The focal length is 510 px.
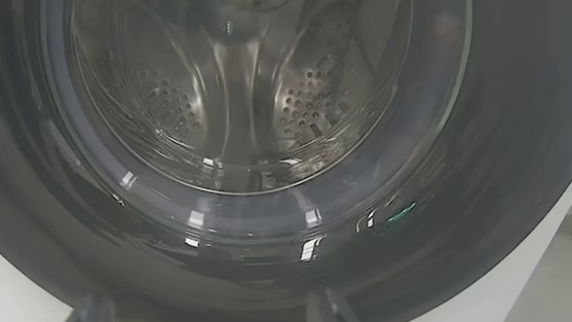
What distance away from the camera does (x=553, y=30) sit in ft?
1.090

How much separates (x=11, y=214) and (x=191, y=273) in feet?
0.470

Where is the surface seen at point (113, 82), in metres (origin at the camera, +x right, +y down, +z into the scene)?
(-0.130, -0.059, 0.380)

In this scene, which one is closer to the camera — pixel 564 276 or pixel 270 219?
pixel 270 219

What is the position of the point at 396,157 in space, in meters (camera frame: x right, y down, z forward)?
(0.084, -0.001, 0.403)

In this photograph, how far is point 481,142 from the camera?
0.368m

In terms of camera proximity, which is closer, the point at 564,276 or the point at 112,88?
the point at 112,88

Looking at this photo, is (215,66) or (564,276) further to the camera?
(564,276)

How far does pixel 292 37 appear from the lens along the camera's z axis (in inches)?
15.32

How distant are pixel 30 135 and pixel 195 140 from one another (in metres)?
0.130

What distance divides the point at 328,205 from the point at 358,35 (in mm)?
134

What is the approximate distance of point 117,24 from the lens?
0.363 m

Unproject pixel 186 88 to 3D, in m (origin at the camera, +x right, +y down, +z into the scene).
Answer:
(-0.078, -0.056, 0.400)

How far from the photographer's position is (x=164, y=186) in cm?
41.5

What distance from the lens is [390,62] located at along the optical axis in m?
0.389

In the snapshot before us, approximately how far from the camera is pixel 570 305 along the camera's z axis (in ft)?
3.342

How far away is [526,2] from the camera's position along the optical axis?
33.0cm

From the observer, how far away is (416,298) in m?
0.401

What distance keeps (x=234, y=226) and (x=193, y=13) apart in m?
0.173

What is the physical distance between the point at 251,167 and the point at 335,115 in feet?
0.266

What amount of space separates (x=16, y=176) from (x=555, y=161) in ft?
1.214
